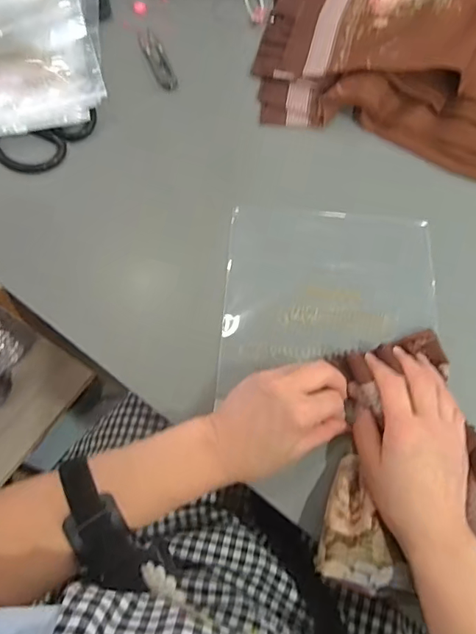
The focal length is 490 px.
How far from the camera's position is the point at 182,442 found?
1.288ft

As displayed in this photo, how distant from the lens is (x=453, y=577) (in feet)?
1.182

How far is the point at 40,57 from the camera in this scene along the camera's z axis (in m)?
0.524

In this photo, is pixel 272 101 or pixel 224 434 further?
pixel 272 101

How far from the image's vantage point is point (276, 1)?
0.556 metres

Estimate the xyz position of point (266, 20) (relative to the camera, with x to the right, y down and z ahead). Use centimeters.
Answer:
(3.6, -36.5, 55.4)

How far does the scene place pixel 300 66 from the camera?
0.522m

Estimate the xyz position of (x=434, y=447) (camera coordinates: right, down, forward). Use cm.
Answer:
(14.7, 9.4, 38.5)

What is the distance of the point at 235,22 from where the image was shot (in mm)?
560

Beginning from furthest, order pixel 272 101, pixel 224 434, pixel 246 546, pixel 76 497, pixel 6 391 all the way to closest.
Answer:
1. pixel 6 391
2. pixel 272 101
3. pixel 246 546
4. pixel 224 434
5. pixel 76 497

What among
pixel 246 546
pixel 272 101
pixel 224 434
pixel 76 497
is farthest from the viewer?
pixel 272 101

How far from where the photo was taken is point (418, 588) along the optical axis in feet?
1.211

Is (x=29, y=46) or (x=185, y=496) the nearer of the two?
(x=185, y=496)

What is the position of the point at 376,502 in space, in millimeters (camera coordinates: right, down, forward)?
(105, 136, 397)

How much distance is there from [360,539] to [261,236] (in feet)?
0.924

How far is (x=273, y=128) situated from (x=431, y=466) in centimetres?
36.1

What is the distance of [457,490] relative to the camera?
1.285ft

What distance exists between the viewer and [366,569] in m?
0.385

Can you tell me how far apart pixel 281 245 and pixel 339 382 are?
0.557 feet

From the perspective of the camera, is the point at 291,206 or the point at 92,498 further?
the point at 291,206

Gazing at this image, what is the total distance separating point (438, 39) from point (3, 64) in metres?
0.483

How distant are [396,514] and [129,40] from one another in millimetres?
557

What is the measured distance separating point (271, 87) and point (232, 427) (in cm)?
37.6
